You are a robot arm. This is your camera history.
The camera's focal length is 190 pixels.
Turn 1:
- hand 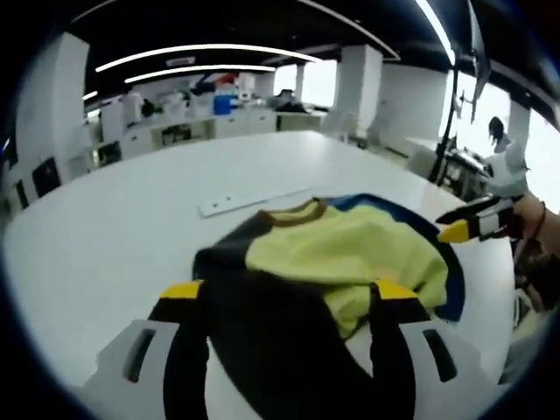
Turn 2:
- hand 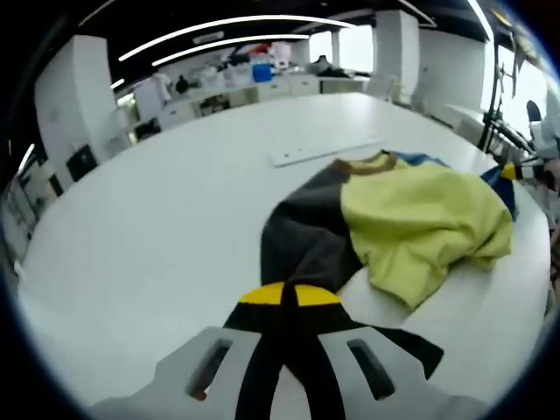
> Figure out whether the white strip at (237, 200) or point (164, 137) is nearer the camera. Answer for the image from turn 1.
the white strip at (237, 200)
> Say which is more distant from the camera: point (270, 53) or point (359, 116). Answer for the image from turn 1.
point (270, 53)
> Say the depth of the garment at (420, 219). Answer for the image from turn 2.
approx. 0.15 m
